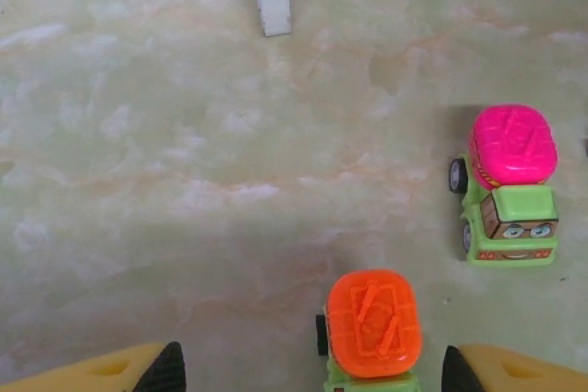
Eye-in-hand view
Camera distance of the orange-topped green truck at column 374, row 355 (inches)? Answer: 5.5 in
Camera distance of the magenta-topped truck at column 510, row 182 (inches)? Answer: 6.6 in
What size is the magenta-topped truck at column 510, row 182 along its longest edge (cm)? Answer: 5.4 cm
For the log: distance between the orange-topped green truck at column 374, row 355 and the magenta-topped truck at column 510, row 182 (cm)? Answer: 7.1 cm
